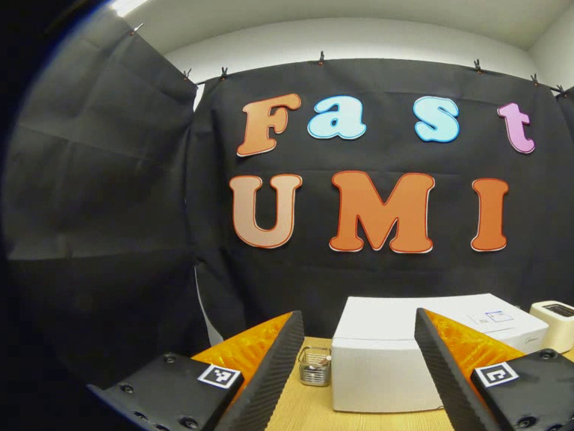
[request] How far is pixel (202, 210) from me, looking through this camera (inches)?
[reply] 42.4
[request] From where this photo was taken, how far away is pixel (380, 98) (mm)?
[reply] 835
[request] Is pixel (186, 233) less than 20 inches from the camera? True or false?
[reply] False
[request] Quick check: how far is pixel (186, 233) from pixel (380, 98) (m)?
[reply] 1.076
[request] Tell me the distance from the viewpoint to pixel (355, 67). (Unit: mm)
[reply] 887
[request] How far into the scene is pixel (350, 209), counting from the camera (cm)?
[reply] 82.8
